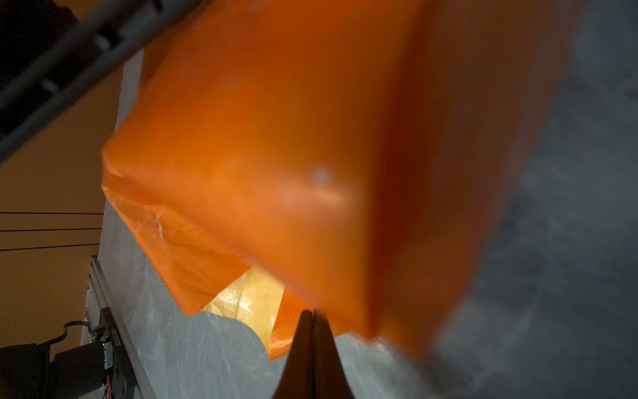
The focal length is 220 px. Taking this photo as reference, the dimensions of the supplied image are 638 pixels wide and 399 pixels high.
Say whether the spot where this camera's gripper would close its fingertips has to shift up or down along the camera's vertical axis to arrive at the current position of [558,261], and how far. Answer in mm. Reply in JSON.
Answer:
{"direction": "up", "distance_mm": 31}

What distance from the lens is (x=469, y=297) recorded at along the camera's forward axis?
0.083 m

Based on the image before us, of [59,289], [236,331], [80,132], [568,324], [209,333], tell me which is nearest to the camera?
[568,324]

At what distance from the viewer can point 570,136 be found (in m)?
0.070

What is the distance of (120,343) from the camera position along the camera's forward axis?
0.346m

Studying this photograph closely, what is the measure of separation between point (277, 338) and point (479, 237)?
4.23 inches

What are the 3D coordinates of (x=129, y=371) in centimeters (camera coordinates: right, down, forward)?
(-25.2, 22.7, 30.8)

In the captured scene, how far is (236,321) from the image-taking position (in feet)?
0.562

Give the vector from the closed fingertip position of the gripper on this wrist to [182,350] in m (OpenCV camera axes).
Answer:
(-0.129, 0.093, 0.126)

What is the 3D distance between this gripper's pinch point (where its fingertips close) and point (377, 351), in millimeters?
35

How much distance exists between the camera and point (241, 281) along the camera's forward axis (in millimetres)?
167

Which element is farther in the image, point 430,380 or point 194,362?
point 194,362

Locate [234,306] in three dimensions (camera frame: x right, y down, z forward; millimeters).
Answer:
(-57, 77, 164)

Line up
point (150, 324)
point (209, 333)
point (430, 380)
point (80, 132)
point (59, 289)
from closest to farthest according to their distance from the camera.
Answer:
point (430, 380) < point (209, 333) < point (150, 324) < point (80, 132) < point (59, 289)

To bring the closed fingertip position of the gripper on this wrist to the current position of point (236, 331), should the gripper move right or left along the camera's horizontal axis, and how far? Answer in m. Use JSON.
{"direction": "left", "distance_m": 0.058}

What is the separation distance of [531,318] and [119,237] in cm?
54.3

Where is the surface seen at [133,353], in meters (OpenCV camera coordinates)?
(-0.249, 0.207, 0.312)

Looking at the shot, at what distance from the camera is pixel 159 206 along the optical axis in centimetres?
10.3

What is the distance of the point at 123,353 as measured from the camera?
331 mm

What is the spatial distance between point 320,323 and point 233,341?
0.124 meters

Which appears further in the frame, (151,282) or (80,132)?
(80,132)

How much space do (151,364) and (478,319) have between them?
13.92 inches

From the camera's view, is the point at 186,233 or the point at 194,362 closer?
the point at 186,233

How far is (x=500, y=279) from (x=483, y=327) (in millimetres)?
17

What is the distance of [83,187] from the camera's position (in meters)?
0.520

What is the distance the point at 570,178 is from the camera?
69 mm
